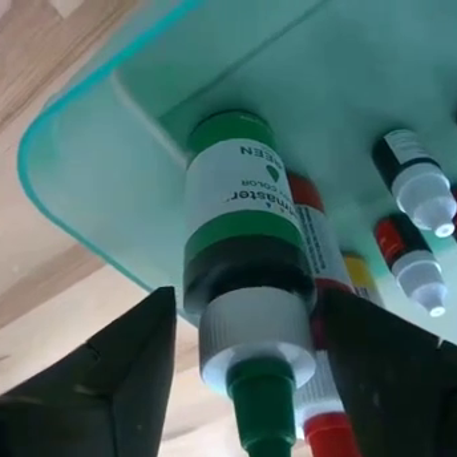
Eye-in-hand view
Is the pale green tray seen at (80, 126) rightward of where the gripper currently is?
no
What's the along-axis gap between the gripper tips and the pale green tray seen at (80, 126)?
0.071 metres
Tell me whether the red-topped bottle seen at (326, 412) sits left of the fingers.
no
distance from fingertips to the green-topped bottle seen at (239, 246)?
0.018 metres
